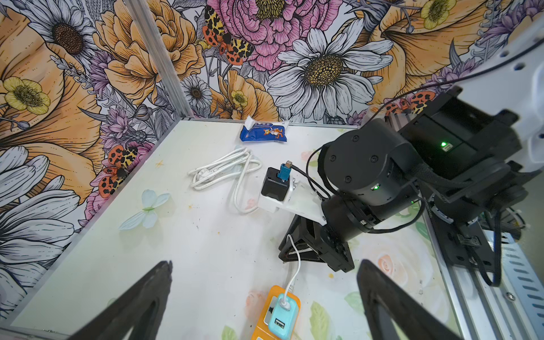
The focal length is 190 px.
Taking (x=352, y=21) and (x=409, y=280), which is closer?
(x=409, y=280)

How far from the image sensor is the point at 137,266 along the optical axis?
37.5 centimetres

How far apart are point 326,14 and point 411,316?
1.866 ft

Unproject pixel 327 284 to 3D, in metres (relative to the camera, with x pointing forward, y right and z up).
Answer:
(0.318, 0.102, -0.187)

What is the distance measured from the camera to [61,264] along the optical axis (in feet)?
1.299

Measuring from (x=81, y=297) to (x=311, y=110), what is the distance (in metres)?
0.702

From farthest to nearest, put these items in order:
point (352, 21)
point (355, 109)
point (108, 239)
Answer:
point (355, 109)
point (352, 21)
point (108, 239)

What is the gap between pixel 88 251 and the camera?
40.8 cm

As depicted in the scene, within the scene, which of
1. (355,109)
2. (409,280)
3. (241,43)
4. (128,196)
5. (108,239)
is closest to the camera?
(409,280)

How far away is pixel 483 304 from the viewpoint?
11.02 inches

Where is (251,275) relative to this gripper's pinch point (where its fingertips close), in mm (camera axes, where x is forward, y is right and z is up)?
(245, -27, -135)

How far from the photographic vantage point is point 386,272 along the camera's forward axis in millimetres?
318

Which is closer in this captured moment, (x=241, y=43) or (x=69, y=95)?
(x=69, y=95)

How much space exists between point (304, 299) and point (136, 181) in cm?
50.4

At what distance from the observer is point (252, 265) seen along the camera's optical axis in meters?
0.351

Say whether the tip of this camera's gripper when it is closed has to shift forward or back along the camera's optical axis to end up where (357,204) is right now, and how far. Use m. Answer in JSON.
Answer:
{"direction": "forward", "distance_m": 0.142}

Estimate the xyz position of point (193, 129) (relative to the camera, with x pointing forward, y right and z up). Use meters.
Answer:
(0.666, -0.252, 0.116)

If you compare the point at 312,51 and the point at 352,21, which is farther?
the point at 312,51

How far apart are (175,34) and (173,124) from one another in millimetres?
284

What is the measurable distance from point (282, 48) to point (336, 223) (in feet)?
1.570

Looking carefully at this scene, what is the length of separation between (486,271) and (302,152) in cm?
38.5

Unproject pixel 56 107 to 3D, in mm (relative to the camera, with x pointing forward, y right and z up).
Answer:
(403, -445, 112)

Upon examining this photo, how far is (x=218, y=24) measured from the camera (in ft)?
1.761

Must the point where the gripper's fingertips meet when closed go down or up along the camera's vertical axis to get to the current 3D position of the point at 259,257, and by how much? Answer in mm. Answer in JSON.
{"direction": "down", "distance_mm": 113}

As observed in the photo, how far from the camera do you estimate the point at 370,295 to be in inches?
3.40

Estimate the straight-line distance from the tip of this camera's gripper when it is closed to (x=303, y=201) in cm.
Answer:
17.4

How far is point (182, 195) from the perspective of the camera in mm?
478
